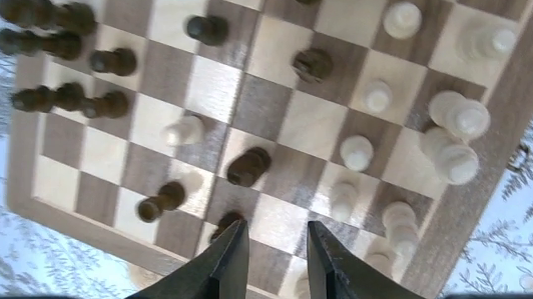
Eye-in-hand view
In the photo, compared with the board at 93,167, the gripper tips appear lower.
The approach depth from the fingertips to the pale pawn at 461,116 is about 3.5 cm.
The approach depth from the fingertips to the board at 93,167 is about 8.6 cm.
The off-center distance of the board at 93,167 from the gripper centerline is 11.6 cm left.
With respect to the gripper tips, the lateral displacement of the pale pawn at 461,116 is 7.2 cm right.
